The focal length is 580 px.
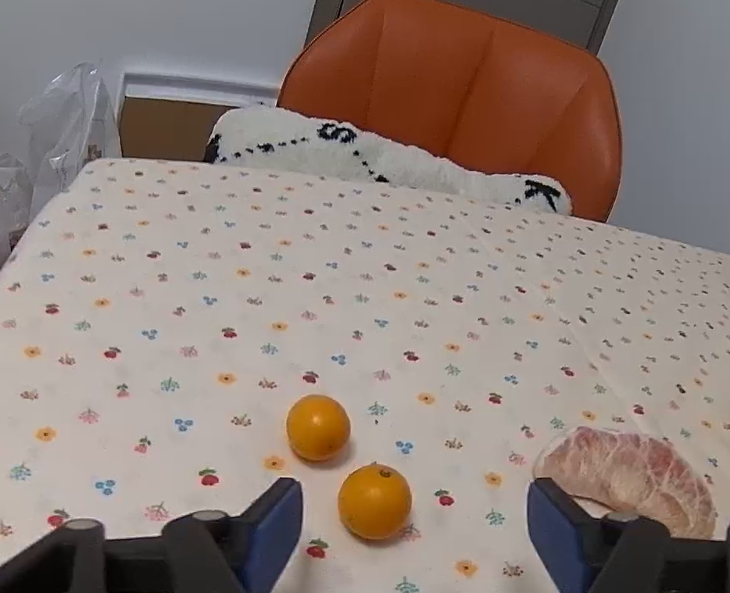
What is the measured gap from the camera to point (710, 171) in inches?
48.02

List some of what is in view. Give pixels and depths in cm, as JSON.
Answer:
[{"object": "tablecloth", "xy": [346, 299], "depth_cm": 32.0}]

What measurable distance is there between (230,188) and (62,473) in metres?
0.27

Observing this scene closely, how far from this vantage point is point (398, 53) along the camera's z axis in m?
0.79

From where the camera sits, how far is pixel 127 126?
1.47 meters

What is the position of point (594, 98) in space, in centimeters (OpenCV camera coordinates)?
(31.2, -28.3, 73.6)

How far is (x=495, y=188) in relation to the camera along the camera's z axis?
0.73 metres

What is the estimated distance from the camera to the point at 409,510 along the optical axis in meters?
0.19

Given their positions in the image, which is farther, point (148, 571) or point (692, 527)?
point (692, 527)

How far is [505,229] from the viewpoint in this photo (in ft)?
1.53

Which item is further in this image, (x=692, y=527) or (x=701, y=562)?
(x=692, y=527)

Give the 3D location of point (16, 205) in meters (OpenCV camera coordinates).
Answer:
(-0.925, -0.260, 1.329)

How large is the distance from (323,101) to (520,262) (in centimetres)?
46.5

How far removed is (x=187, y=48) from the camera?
58.54 inches

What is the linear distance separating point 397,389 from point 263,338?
0.07 meters

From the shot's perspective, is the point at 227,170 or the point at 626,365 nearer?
the point at 626,365

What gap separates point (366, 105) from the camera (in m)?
0.81

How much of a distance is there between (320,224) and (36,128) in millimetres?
1236
